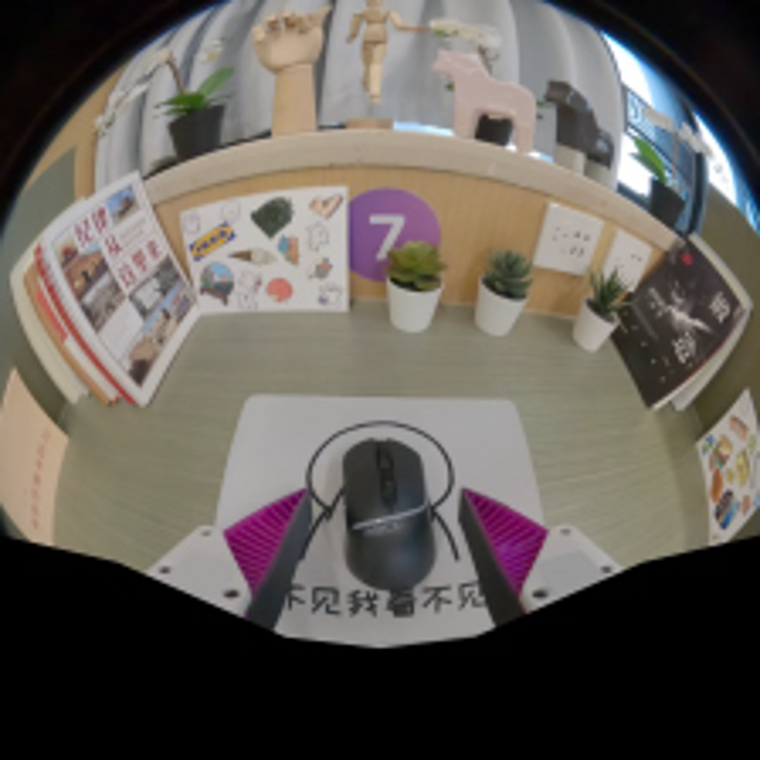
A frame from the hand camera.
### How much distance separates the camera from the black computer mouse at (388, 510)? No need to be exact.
167mm

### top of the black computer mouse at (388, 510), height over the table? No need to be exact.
43mm

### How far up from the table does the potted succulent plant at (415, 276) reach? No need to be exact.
90mm

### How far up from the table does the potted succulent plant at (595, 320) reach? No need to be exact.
98mm

